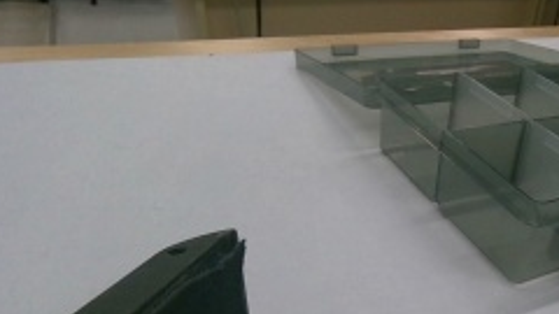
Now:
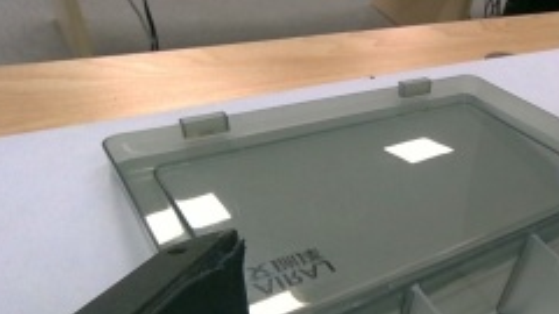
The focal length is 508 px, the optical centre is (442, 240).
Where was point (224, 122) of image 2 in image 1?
[354, 49]
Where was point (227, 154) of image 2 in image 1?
[357, 63]
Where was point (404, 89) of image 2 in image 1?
[461, 43]
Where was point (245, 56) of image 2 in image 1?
[359, 39]
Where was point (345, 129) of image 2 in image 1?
[425, 60]
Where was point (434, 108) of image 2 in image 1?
[482, 57]
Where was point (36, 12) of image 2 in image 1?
hidden
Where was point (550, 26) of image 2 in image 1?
out of view
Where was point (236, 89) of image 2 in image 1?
hidden
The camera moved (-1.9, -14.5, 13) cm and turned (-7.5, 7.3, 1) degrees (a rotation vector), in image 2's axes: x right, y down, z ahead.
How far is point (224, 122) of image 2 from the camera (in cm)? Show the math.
Same point in image 1: (354, 49)
Lens distortion: small
Corrected for the turn = (354, 49) rotated by (7.5, -7.3, -1) degrees = (273, -37)
Parallax in y = -37 - 122 = -159 px
Pixels from centre = -37 - 240 = -277 px
Depth = (focal length * move down - pixels from centre * move ahead) / parallax = (508 * (-14.5) - (-277) * 13) / (-159) = (-7366 - (-3601)) / (-159) = -3765 / (-159) = 23.7 cm
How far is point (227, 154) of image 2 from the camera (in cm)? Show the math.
Same point in image 1: (357, 63)
Lens distortion: small
Corrected for the turn = (357, 63) rotated by (7.5, -7.3, -1) degrees = (277, -21)
Parallax in y = -21 - 154 = -175 px
Pixels from centre = -21 - 240 = -261 px
Depth = (focal length * move down - pixels from centre * move ahead) / parallax = (508 * (-14.5) - (-261) * 13) / (-175) = (-7366 - (-3393)) / (-175) = -3973 / (-175) = 22.7 cm
